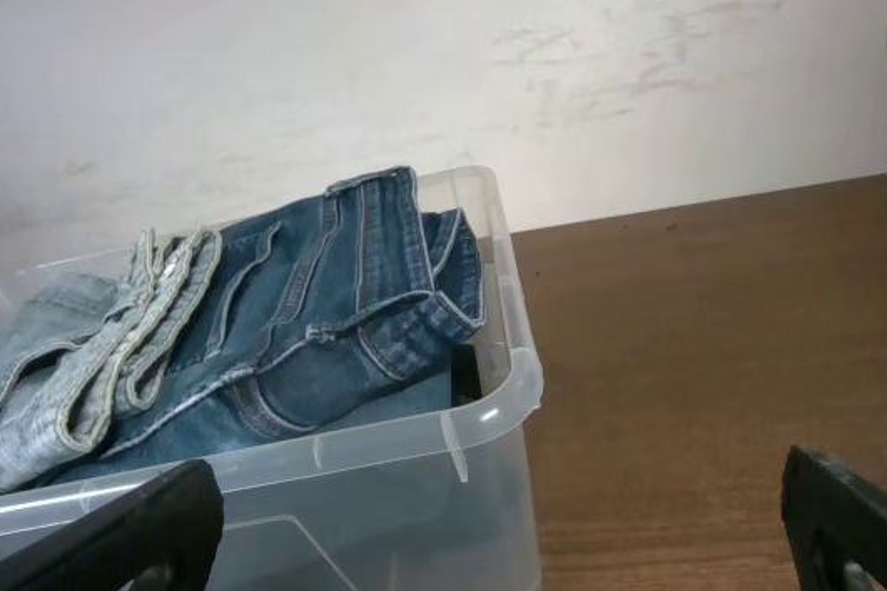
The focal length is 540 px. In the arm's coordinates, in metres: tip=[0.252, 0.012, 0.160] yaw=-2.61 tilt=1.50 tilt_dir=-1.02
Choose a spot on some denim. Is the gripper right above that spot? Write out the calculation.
Denim: at (339, 308)
Where the gripper would land: below the picture
Error right in the picture ≈ -0.079 m
Error up in the picture ≈ 0.161 m
Picture right, in the arm's axes = (cos(yaw), sin(yaw)) = (cos(-2.61), sin(-2.61)) = (-0.862, -0.507)
Picture up, in the arm's axes = (-sin(yaw), cos(yaw)) = (0.507, -0.862)
Move = error right * picture right + error up * picture up = -0.079 * (-0.862, -0.507) + 0.161 * (0.507, -0.862) = (0.150, -0.099) m
Goal = tip + move = (0.252, 0.012) + (0.150, -0.099) = (0.402, -0.087) m
Distance to move = sqrt(0.150^2 + (-0.099)^2) = 0.180 m
Lined up (within 0.02 m)? 0.180 >= 0.02, so no
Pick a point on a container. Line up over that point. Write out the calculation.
Container: at (380, 508)
Where the gripper would land: below the picture
Error right in the picture ≈ -0.062 m
Error up in the picture ≈ 0.084 m
Picture right, in the arm's axes = (cos(yaw), sin(yaw)) = (cos(-2.61), sin(-2.61)) = (-0.862, -0.507)
Picture up, in the arm's axes = (-sin(yaw), cos(yaw)) = (0.507, -0.862)
Move = error right * picture right + error up * picture up = -0.062 * (-0.862, -0.507) + 0.084 * (0.507, -0.862) = (0.096, -0.041) m
Goal = tip + move = (0.252, 0.012) + (0.096, -0.041) = (0.348, -0.029) m
Distance to move = sqrt(0.096^2 + (-0.041)^2) = 0.104 m
Lined up to begin with (within 0.02 m)? 0.104 >= 0.02, so no
